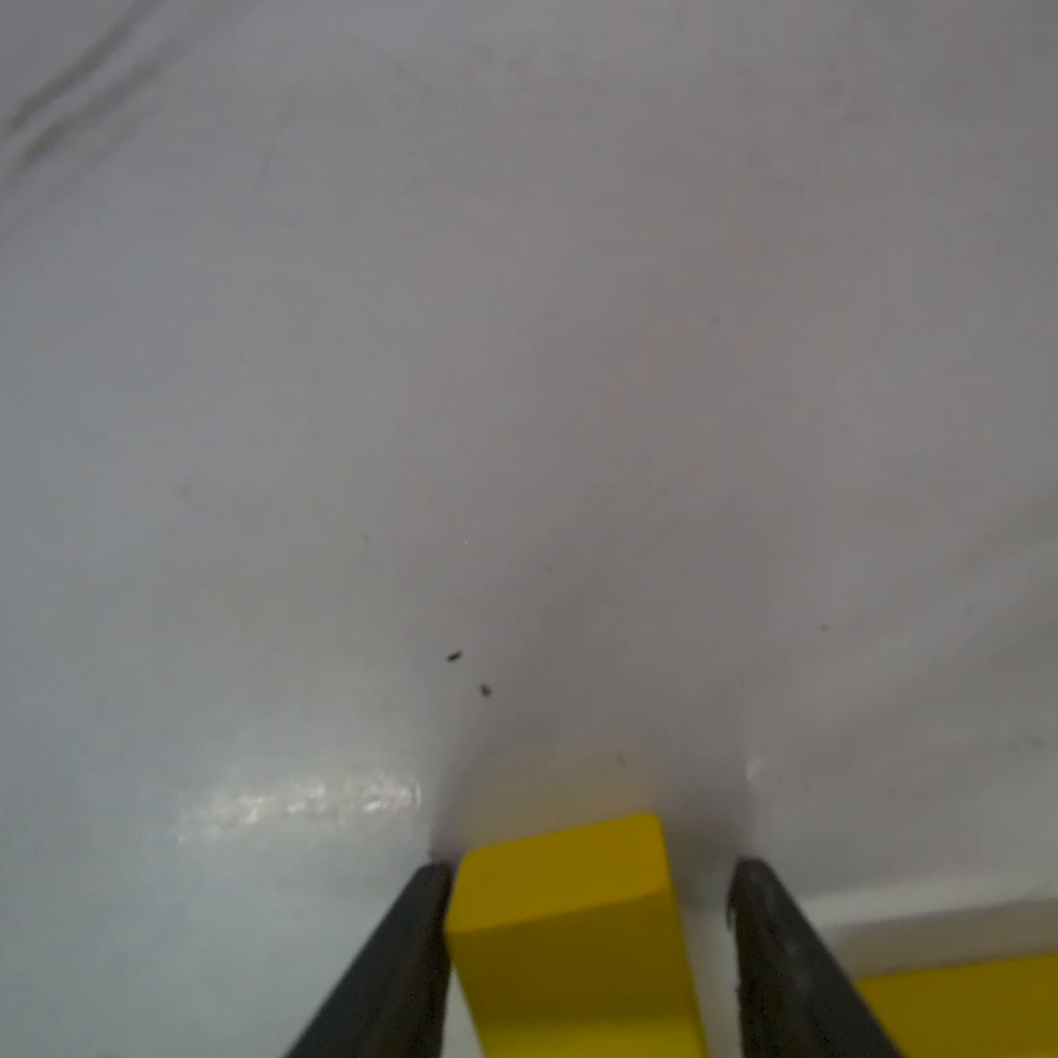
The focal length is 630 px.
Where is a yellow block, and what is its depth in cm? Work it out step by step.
Pixel: (561, 924)
Endpoints: (474, 1017), (688, 971)
Size in pixels = sqrt((688 - 474)^2 + (1017 - 971)^2) = 219 px
True size ≈ 2.8 cm
Depth = focal length * true size / size in pixels = 630 * 2.8 / 219 = 8.1 cm
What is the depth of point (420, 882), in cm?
8.8
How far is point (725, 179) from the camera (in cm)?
7.4
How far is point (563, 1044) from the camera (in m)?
0.083
